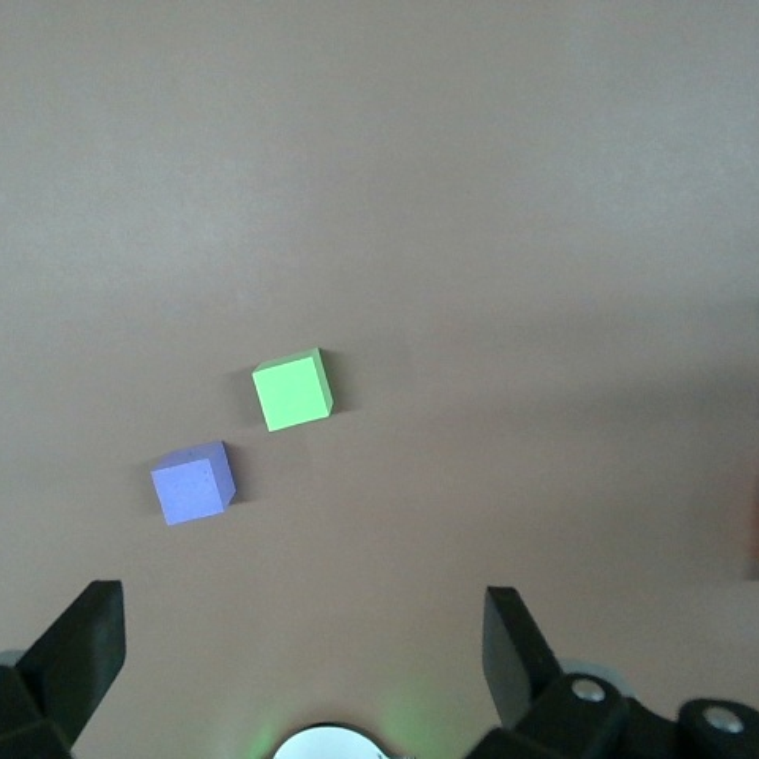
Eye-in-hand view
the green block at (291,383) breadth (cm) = 6.6
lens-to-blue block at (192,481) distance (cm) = 60.9
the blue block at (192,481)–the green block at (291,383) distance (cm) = 14.3
